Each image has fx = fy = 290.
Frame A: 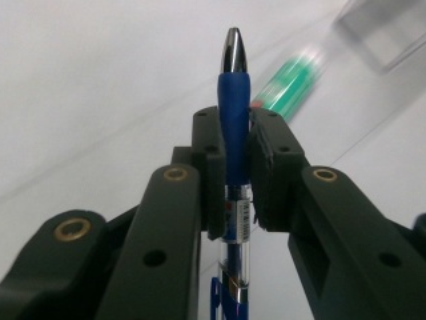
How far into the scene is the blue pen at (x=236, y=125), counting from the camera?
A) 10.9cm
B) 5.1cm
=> A
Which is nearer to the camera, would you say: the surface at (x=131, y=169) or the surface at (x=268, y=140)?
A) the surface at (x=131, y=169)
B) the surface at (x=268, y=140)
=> B
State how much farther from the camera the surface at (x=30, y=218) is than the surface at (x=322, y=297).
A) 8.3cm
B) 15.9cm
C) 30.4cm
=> A
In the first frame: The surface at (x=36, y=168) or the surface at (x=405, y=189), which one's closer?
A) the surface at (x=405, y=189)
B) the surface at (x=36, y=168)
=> B
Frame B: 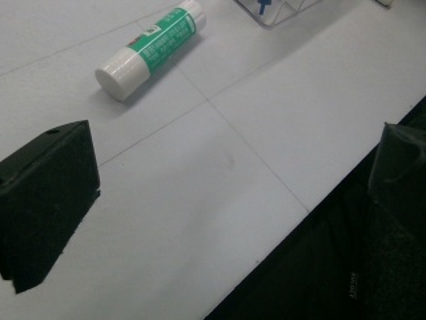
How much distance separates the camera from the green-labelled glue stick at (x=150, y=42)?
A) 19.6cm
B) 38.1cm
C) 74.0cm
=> A
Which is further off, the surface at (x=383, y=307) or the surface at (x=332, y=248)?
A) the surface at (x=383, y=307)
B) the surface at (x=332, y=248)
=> B
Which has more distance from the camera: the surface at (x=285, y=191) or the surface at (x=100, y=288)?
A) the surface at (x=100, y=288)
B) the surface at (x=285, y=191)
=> B
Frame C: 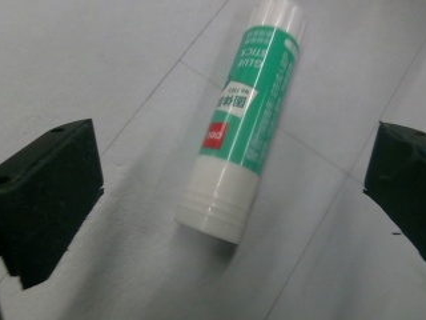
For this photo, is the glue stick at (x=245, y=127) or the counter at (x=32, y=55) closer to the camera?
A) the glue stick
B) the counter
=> A
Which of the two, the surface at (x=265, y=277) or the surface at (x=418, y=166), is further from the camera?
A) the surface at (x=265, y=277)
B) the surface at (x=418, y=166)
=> A
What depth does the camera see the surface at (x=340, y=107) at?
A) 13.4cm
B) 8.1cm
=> A
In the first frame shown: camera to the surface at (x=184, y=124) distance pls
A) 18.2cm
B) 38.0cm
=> A
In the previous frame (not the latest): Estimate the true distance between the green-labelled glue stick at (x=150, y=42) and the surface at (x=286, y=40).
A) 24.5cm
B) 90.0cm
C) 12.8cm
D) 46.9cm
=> C
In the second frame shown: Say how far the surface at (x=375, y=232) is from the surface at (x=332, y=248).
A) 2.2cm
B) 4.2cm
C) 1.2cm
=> B
